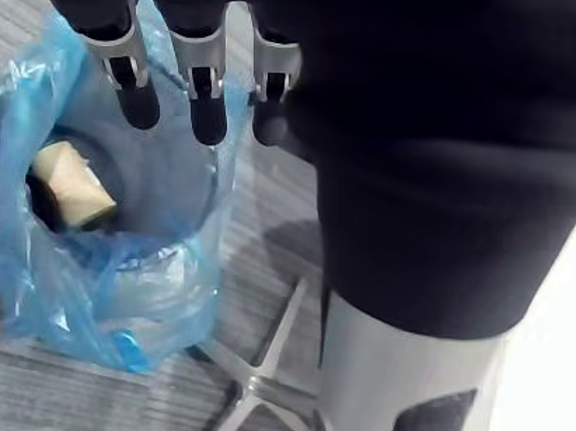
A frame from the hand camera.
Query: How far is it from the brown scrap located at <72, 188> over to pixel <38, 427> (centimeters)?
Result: 31.4
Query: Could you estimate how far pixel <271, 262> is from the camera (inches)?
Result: 31.4
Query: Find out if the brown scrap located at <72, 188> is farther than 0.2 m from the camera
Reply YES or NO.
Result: YES
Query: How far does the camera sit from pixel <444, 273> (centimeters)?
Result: 7.9
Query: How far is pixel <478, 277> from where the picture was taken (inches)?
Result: 3.1
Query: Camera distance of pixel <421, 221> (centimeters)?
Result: 7.3
